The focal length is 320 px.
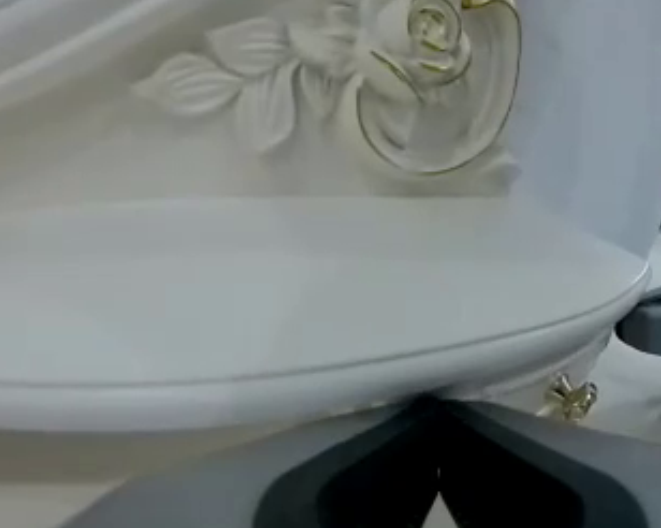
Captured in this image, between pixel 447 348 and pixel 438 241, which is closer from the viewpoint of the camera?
pixel 447 348

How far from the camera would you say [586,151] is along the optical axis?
0.258 metres

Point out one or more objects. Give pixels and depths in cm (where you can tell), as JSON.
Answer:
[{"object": "raised curved shelf", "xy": [183, 301], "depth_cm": 12.3}, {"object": "small gold knob", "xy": [569, 396]}]

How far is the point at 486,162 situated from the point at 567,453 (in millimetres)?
200

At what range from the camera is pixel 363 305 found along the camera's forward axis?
0.110 m

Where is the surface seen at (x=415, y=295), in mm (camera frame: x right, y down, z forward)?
(27, 11, 105)

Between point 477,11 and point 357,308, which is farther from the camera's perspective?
point 477,11

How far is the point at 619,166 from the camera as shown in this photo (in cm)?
28.7

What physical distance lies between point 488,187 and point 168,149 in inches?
8.22

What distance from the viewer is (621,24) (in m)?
0.191

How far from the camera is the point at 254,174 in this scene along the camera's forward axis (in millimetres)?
177

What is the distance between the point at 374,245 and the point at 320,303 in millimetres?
46

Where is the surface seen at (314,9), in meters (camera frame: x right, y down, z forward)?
(-0.016, -0.126, 0.142)

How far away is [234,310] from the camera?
0.117m

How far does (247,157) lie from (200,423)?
0.133 meters

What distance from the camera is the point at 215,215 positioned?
0.169 metres

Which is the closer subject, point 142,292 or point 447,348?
point 447,348

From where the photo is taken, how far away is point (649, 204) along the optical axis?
1.200ft
